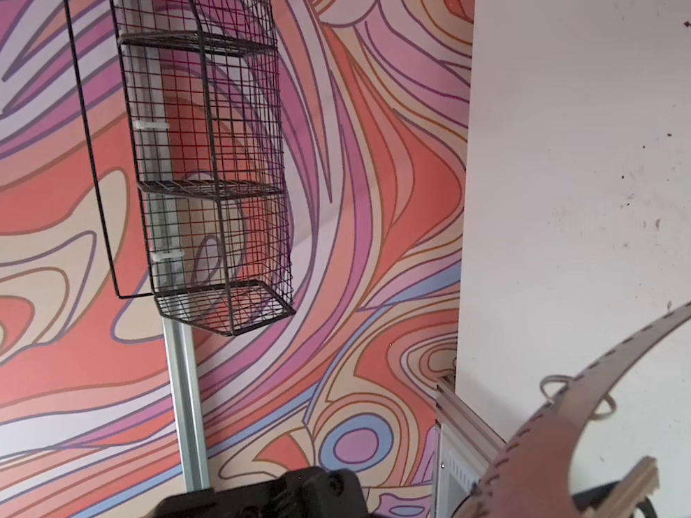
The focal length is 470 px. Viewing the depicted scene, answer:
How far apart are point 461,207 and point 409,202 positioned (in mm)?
85

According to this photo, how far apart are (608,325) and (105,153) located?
53.7 centimetres

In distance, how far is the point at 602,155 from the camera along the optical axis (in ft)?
1.315

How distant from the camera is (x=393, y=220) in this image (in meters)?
0.670

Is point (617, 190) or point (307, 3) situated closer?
point (617, 190)

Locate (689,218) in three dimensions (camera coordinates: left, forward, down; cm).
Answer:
(-26.2, 32.1, -3.0)

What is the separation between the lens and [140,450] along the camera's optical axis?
2.066 ft

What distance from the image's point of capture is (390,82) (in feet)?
2.076

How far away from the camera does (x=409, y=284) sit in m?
0.696

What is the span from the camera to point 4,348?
1.871ft

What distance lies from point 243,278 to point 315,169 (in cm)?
15.7

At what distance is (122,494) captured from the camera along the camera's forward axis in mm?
634

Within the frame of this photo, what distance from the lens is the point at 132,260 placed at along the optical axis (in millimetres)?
583

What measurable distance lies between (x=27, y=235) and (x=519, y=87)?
21.32 inches

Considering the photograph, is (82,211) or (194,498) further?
(82,211)

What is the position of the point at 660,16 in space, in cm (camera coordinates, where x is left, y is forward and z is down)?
(-24.5, 34.2, -17.7)
